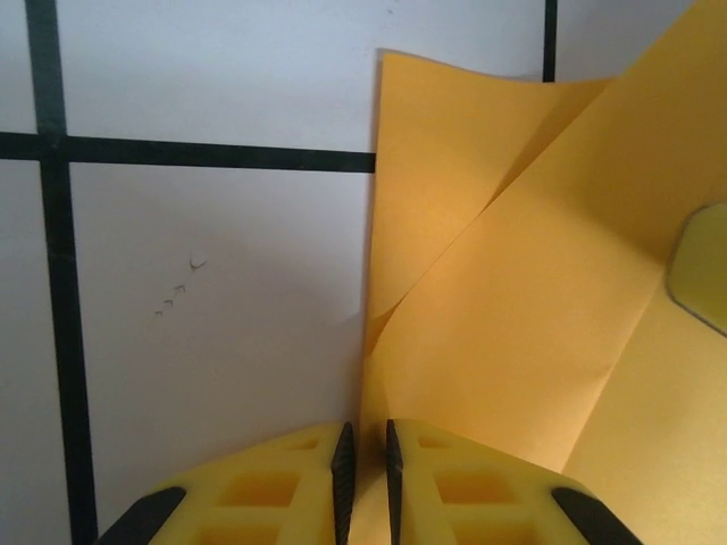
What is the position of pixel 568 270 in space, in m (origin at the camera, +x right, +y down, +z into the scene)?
(0.050, -0.001, 0.109)

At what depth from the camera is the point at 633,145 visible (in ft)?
0.364

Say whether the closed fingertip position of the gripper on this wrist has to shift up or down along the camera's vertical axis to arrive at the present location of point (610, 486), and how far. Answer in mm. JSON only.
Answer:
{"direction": "down", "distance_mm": 25}

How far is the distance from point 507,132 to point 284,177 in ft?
0.170

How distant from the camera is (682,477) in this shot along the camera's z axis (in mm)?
137

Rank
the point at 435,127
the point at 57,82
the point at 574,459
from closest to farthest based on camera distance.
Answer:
the point at 57,82 → the point at 435,127 → the point at 574,459

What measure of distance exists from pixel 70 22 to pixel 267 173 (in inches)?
1.44

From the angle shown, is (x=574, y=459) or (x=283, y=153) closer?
(x=283, y=153)

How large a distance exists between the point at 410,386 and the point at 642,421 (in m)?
0.077

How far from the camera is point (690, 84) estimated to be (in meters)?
0.115

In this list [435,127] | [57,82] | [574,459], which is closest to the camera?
[57,82]

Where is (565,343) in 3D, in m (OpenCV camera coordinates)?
(0.051, 0.017, 0.111)

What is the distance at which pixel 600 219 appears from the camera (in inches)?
4.33

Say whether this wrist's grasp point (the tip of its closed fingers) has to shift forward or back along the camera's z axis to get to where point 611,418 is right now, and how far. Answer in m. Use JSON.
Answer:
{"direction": "forward", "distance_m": 0.028}

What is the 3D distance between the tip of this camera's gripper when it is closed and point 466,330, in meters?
0.032

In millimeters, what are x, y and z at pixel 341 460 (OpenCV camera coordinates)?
(-4, 32, 78)

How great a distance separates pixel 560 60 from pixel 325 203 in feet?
0.225

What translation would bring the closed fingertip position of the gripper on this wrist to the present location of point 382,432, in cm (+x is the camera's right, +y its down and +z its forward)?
(0.3, -0.1, 0.1)

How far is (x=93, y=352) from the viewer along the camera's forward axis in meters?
0.074

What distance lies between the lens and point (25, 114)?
0.067m

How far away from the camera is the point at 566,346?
4.37 inches

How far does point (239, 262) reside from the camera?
82mm

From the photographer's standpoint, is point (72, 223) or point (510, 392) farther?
point (510, 392)

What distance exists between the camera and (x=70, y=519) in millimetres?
75

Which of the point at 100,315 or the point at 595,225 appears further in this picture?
the point at 595,225

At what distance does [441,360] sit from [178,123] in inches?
2.75
